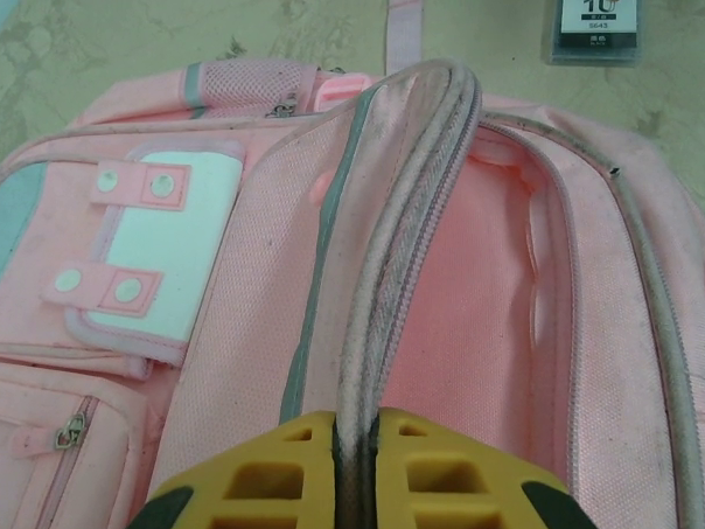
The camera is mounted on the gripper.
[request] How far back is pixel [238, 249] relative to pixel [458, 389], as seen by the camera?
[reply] 0.039 m.
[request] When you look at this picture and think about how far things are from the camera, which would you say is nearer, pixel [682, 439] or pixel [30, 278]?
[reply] Pixel [682, 439].
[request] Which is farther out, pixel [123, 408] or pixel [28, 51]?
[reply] Pixel [28, 51].
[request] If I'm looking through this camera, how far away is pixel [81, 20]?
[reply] 0.424 m.
